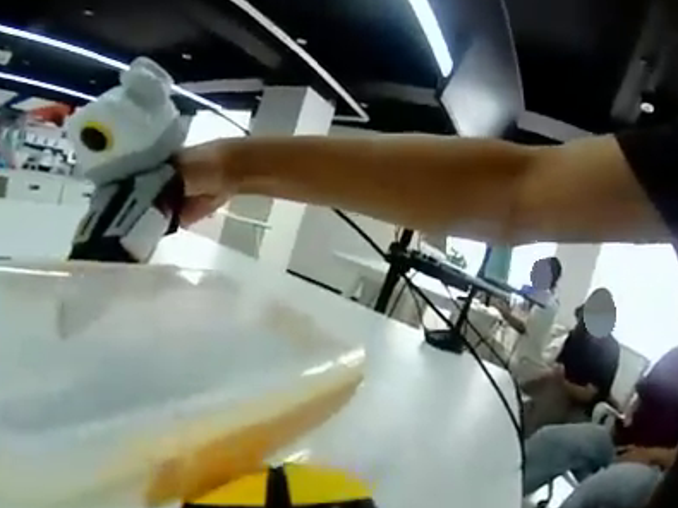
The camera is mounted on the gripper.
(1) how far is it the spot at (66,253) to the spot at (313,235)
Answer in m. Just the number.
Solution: 4.97
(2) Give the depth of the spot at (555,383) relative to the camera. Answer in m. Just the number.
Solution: 1.46
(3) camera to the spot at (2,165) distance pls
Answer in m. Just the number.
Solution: 1.85
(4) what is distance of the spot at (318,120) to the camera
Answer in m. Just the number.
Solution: 4.85
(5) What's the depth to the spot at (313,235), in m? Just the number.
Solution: 5.38
